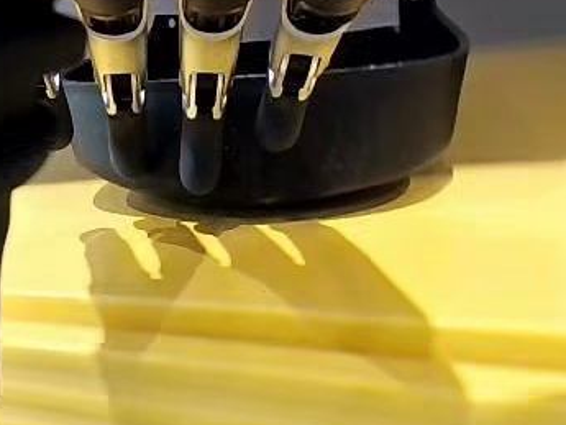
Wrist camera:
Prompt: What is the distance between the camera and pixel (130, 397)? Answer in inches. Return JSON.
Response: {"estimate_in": 4.9}

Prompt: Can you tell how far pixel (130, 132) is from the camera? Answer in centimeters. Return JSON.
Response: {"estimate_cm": 16.7}

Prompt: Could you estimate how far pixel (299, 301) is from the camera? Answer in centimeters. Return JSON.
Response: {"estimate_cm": 13.7}

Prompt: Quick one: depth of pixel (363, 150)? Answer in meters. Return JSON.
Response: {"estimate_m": 0.200}

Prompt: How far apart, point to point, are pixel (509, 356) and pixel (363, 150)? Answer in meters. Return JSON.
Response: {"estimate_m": 0.099}

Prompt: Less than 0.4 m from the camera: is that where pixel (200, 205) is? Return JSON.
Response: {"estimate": true}

